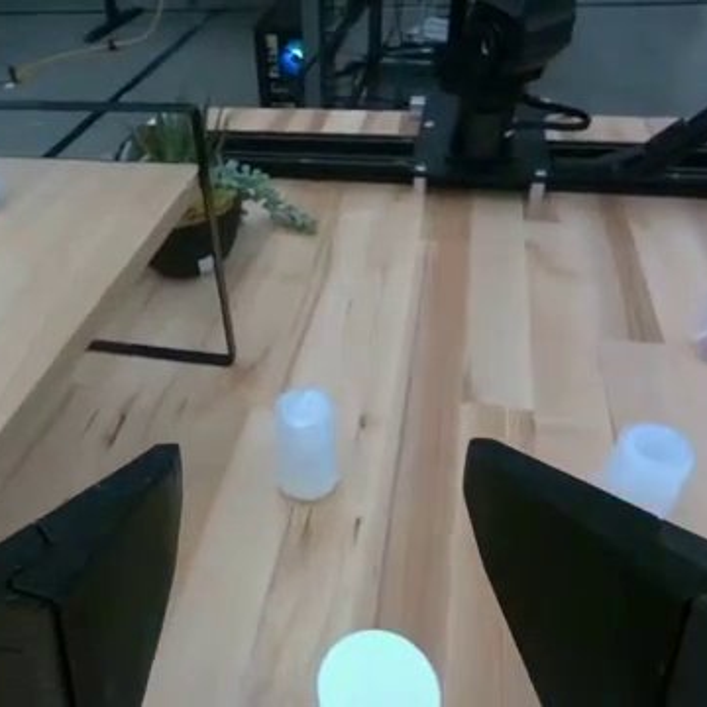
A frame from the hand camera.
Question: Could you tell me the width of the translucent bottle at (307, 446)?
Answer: 3.5 centimetres

